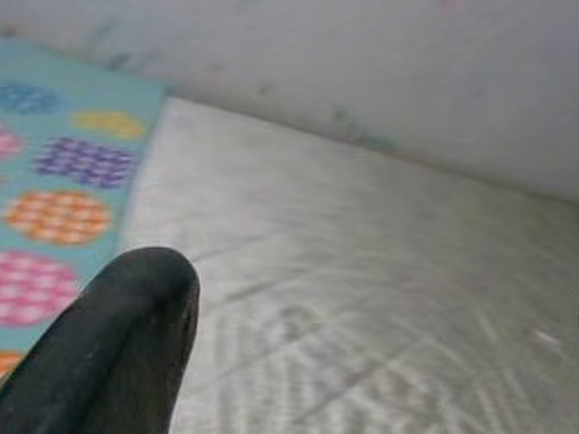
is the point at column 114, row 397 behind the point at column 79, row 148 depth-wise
No
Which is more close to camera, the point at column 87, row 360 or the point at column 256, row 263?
That's the point at column 87, row 360.
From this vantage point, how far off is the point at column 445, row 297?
It's about 0.927 m away.
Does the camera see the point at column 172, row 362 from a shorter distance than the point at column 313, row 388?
Yes
